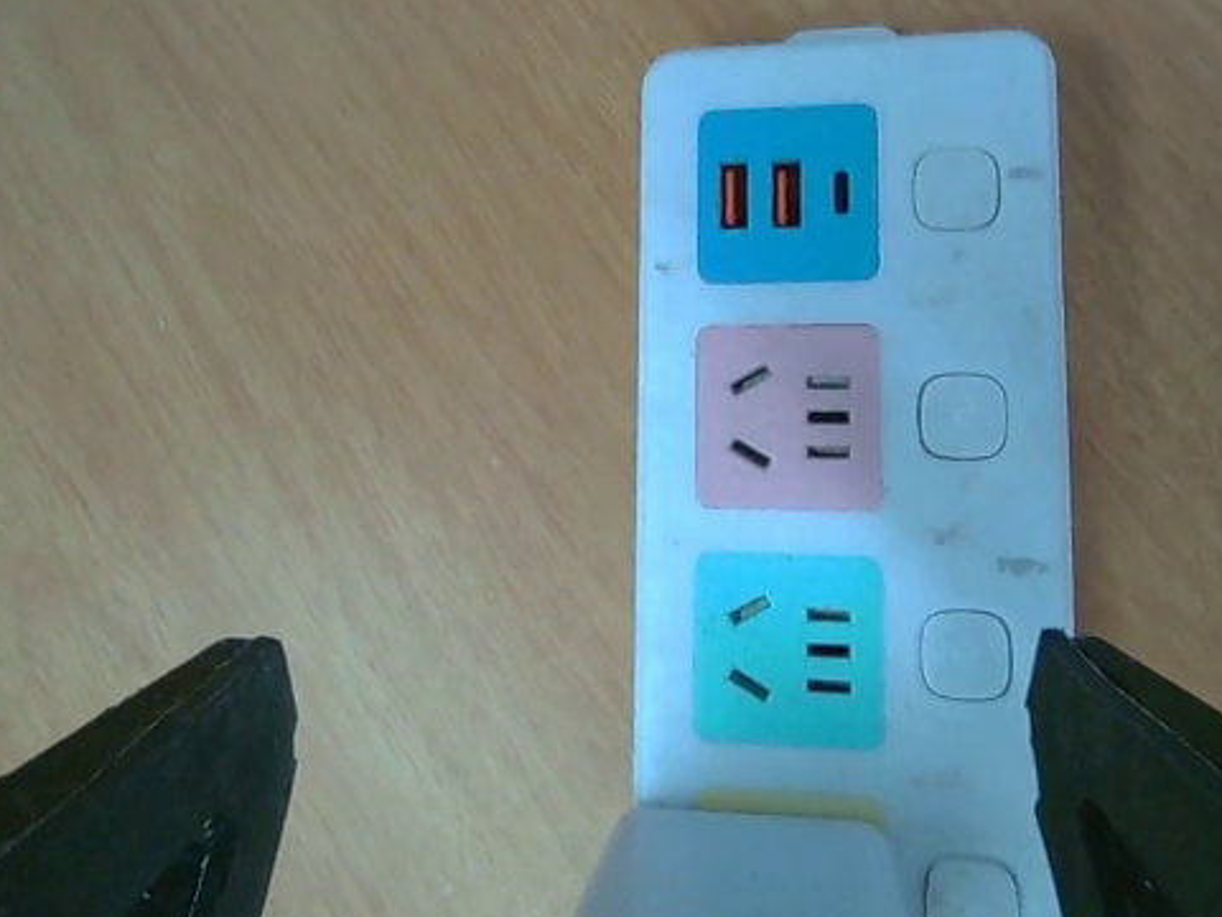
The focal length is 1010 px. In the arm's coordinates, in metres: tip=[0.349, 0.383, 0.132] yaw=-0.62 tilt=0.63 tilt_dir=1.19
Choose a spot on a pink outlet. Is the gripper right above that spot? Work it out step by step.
Pink outlet: pixel (787, 390)
Going straight down, the gripper lands at: (743, 595)
Gap right in the picture ~ 0.008 m
Gap up in the picture ~ 0.037 m
Picture right, in the arm's axes = (cos(yaw), sin(yaw)) = (cos(-0.62), sin(-0.62)) = (0.814, -0.581)
Picture up, in the arm's axes = (-sin(yaw), cos(yaw)) = (0.581, 0.814)
Move = gap right * picture right + gap up * picture up = 0.008 * (0.814, -0.581) + 0.037 * (0.581, 0.814) = (0.028, 0.025) m
Target = tip + move = (0.349, 0.383) + (0.028, 0.025) = (0.377, 0.408) m
Distance to move = sqrt(0.028**2 + 0.025**2) = 0.038 m
Lined up (within 0.02 m)? 0.038 >= 0.02, so no
